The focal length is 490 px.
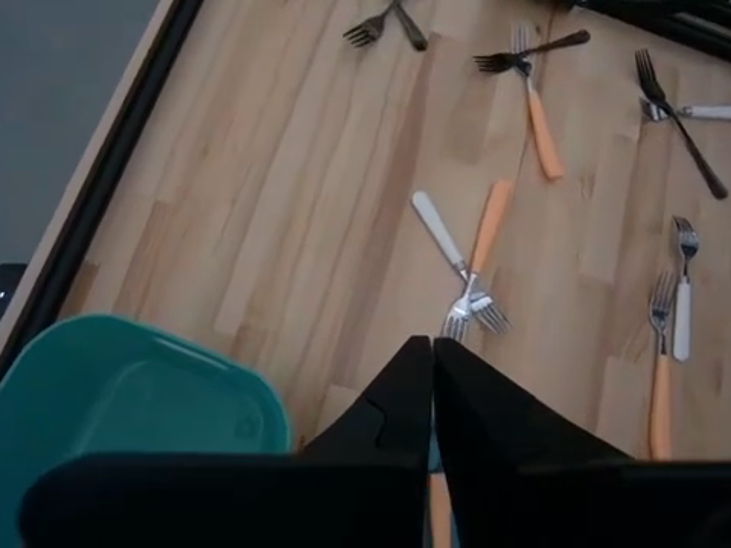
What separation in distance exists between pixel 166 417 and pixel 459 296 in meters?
0.297

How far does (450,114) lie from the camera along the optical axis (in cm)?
55.4

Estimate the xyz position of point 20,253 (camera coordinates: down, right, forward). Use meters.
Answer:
(-0.051, -0.857, 1.269)

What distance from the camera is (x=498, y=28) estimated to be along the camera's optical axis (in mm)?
592

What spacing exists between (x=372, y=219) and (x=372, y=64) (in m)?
0.186

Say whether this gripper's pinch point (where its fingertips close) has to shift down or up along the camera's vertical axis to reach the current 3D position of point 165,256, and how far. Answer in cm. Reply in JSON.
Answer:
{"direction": "up", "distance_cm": 3.7}

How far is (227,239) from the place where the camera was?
0.490 m

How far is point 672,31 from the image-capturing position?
0.616m

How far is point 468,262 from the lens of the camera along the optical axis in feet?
1.686

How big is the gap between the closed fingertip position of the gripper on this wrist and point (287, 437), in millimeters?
268

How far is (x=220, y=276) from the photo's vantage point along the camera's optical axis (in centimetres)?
48.0

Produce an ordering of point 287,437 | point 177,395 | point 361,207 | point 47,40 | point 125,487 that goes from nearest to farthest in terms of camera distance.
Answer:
point 125,487 → point 287,437 → point 177,395 → point 361,207 → point 47,40

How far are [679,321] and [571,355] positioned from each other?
5.32 inches

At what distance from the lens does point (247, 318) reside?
0.473 meters

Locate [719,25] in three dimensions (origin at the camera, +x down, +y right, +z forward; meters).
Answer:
(-0.334, 0.474, 0.630)

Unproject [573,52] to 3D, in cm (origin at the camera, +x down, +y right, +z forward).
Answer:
(-27.6, 25.9, 59.8)

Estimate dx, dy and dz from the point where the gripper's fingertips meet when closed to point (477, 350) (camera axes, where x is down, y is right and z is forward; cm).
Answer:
(5.8, 9.7, 38.4)

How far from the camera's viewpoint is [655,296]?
1.741 feet

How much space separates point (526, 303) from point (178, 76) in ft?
1.423

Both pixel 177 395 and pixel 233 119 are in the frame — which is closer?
pixel 177 395

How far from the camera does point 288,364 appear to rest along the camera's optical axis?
0.468m

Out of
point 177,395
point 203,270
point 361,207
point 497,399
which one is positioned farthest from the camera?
point 361,207

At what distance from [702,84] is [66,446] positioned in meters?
0.814

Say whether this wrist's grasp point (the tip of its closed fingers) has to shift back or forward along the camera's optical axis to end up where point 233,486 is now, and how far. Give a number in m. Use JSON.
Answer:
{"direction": "back", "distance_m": 0.074}

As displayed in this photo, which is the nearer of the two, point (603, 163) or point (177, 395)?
point (177, 395)

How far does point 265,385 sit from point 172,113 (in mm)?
320

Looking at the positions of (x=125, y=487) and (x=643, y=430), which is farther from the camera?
(x=643, y=430)
